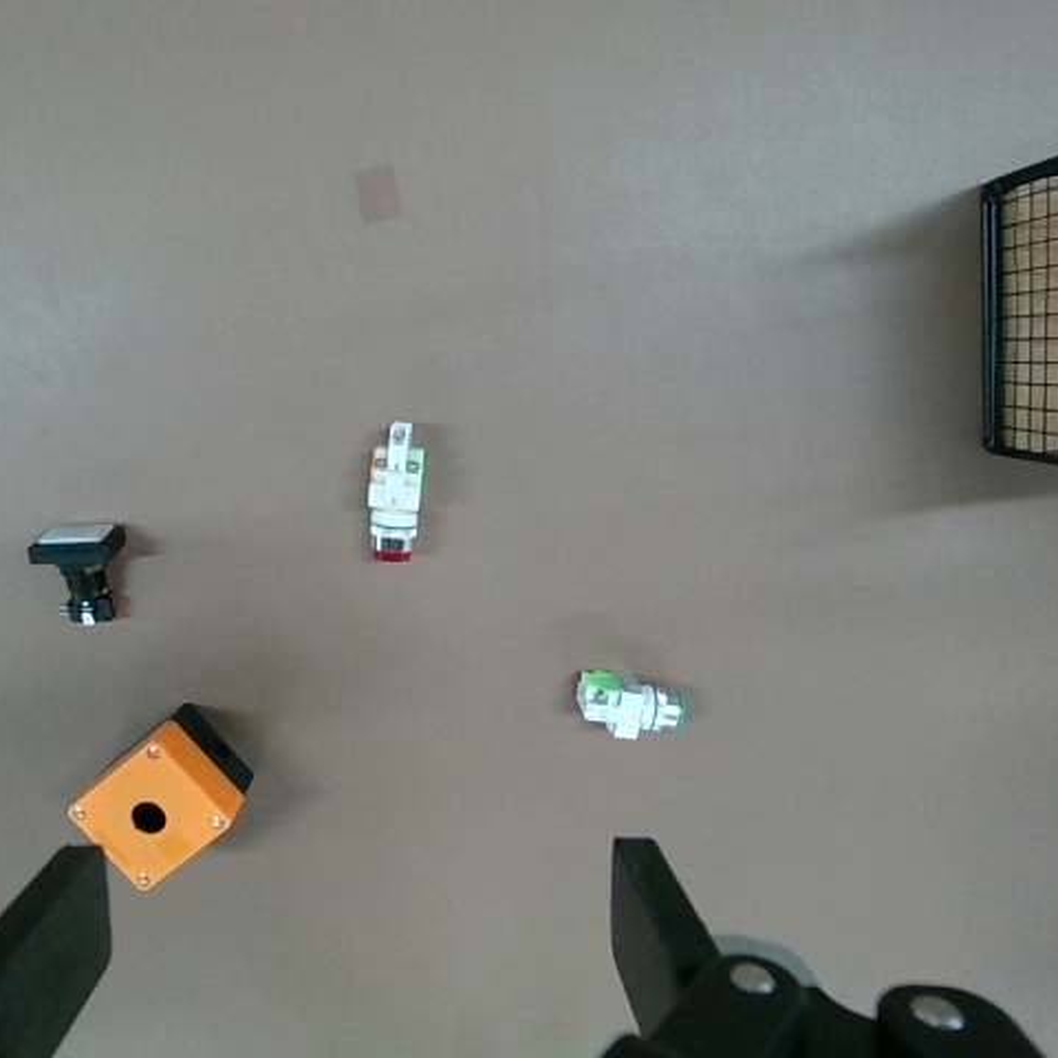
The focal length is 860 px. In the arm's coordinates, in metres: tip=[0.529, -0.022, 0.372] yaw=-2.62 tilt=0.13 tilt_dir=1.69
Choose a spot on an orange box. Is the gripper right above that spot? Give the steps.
Orange box: at (170, 799)
Spot straight below the gripper: (434, 510)
Error right in the image ≈ -0.161 m
Error up in the image ≈ -0.164 m
Image right, in the arm's axes = (cos(yaw), sin(yaw)) = (cos(-2.62), sin(-2.62)) = (-0.867, -0.498)
Image up, in the arm's axes = (-sin(yaw), cos(yaw)) = (0.498, -0.867)
Move = error right × image right + error up × image up = -0.161 × (-0.867, -0.498) + (-0.164) × (0.498, -0.867) = (0.058, 0.222) m
Target = tip + move = (0.529, -0.022) + (0.058, 0.222) = (0.587, 0.200) m
Distance to move = √(0.058² + 0.222²) = 0.229 m
Lined up (within 0.02 m)? 0.229 ≥ 0.02, so no
